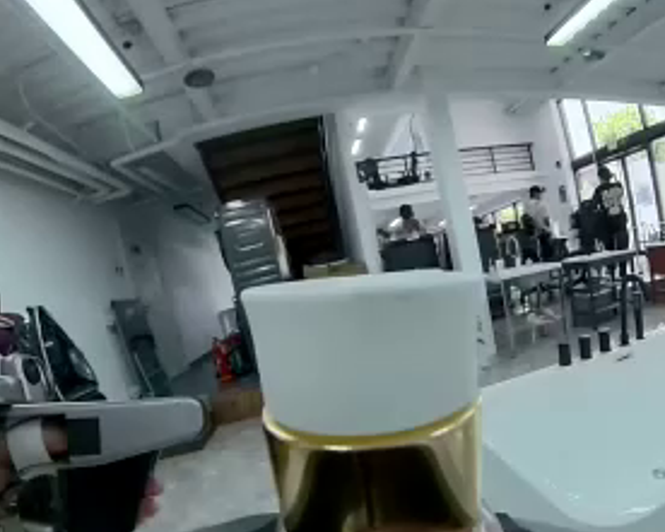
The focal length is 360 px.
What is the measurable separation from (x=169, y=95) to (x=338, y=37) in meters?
1.468

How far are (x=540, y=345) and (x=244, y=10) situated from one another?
361.9 cm

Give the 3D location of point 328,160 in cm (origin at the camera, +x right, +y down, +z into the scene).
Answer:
(-5.4, -118.7, 413.0)

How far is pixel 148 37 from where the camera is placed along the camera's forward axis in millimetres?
2191

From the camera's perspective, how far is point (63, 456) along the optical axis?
147 millimetres

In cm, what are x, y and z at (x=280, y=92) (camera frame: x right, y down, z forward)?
(-48.7, -156.1, 326.6)

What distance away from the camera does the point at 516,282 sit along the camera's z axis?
3435 millimetres

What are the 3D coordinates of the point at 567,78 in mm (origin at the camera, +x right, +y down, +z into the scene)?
(2380, -2119, 3289)

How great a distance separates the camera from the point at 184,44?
239.7 centimetres

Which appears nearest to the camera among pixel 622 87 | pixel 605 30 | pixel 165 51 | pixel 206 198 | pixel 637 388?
pixel 637 388

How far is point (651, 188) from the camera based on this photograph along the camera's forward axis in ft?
16.829

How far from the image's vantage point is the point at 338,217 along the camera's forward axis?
14.927ft

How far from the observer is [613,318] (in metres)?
3.246

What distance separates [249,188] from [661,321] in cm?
470.8

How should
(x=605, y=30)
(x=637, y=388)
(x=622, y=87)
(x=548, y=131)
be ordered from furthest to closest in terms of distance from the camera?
(x=548, y=131)
(x=622, y=87)
(x=605, y=30)
(x=637, y=388)

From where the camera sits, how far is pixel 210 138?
11.504 ft

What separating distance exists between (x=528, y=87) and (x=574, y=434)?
375.8 centimetres

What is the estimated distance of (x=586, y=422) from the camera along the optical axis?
0.984 metres

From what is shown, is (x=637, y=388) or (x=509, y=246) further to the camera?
(x=509, y=246)

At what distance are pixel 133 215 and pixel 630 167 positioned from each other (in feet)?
26.826

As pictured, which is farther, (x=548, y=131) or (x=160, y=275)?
(x=548, y=131)

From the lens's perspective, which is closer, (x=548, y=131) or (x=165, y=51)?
(x=165, y=51)

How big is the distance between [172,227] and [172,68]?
357.7 centimetres
